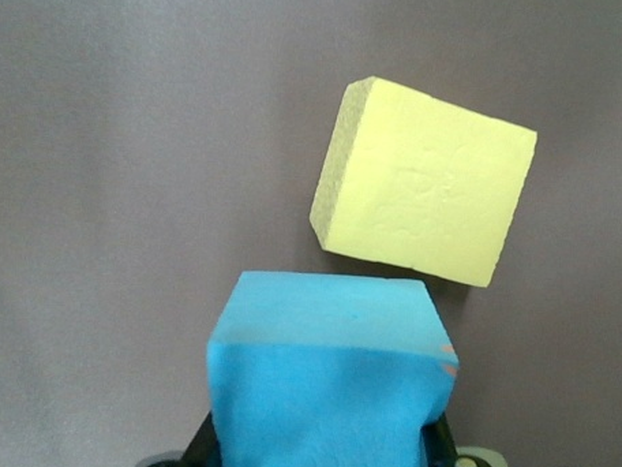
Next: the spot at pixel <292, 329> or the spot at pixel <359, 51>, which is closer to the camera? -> the spot at pixel <292, 329>
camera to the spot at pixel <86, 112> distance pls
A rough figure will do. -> 219 mm
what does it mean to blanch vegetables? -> Boil briefly, then chill in ice water
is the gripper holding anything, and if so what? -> Yes, it seems to be holding a blue block.
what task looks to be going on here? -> It looks like block handling, maybe picking up or placing blocks on a grey surface.
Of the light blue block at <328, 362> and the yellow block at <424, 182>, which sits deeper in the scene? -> the yellow block
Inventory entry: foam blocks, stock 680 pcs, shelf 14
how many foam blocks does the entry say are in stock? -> 680 pcs
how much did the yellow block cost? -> Can't tell from the photo
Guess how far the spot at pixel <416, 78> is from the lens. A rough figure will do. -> 223 mm
